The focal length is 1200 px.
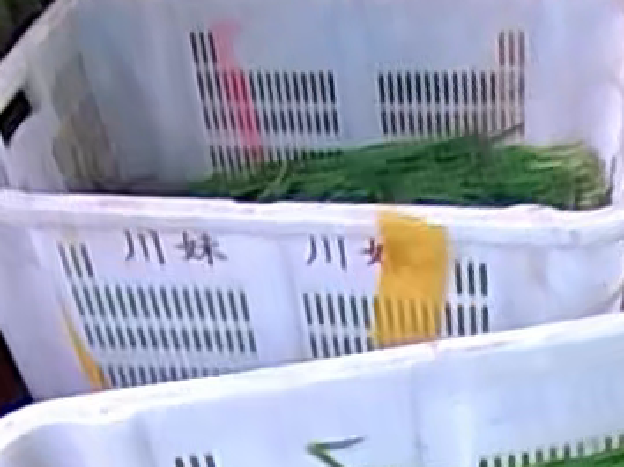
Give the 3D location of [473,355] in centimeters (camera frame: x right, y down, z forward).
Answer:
(11.4, 8.5, 83.4)

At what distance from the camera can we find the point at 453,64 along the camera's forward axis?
4.614ft

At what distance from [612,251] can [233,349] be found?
0.384 meters

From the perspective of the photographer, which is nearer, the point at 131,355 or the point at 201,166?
the point at 131,355

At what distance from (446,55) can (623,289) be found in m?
0.452

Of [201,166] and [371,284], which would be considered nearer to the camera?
[371,284]

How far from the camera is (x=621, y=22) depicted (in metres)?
1.356

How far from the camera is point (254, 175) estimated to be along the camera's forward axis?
1478 mm

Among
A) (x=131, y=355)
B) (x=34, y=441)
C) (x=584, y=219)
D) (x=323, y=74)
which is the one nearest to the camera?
(x=34, y=441)

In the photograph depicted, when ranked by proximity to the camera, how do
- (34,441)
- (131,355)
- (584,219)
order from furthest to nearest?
(131,355)
(584,219)
(34,441)

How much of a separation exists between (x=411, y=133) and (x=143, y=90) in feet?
1.074

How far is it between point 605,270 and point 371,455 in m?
0.290

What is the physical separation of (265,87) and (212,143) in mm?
98

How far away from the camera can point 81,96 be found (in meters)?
1.371

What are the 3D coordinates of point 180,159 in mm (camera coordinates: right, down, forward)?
(-163, -91, 1510)

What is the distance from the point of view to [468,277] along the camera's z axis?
3.427 ft

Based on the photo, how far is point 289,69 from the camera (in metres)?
1.408

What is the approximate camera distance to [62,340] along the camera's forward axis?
3.882ft

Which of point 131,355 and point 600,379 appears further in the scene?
point 131,355

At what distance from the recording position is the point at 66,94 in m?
1.350

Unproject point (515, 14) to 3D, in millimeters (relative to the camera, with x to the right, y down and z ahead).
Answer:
(231, -246, 1365)

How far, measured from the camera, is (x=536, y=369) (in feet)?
2.794

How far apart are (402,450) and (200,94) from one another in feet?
2.203
